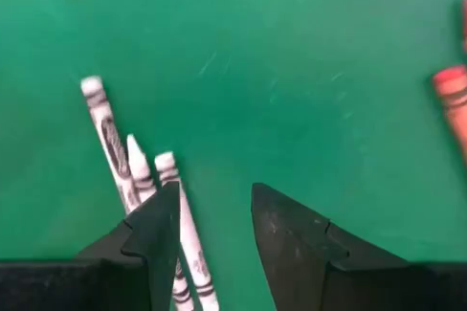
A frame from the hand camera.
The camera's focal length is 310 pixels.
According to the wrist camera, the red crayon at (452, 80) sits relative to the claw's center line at 4 centimeters up.
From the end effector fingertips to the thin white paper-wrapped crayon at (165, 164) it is 4 centimeters.
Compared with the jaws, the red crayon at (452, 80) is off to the right.
